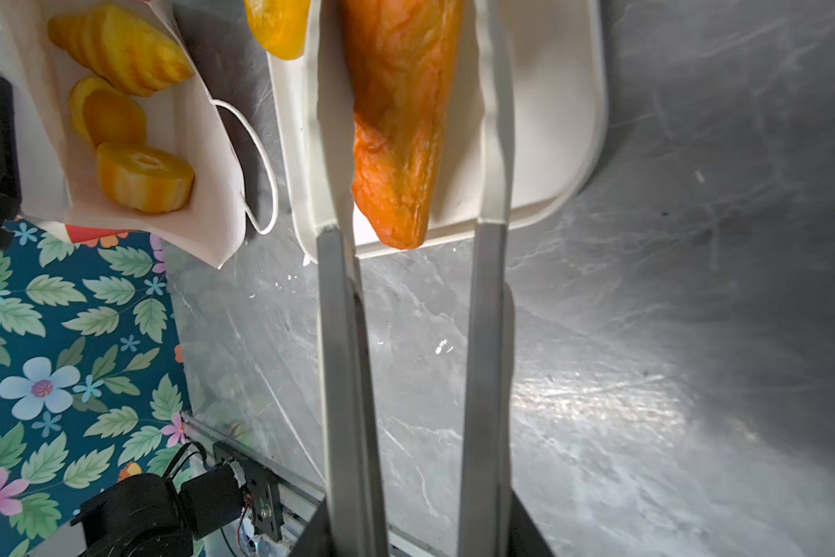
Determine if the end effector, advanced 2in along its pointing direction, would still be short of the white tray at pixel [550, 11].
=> Yes.
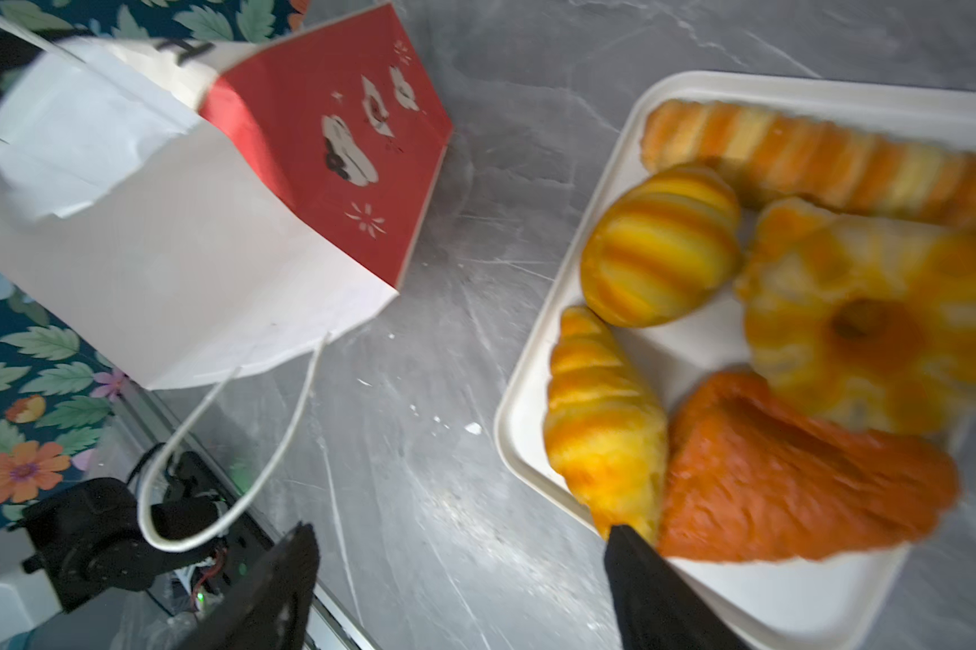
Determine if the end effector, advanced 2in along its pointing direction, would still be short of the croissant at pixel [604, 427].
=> Yes.
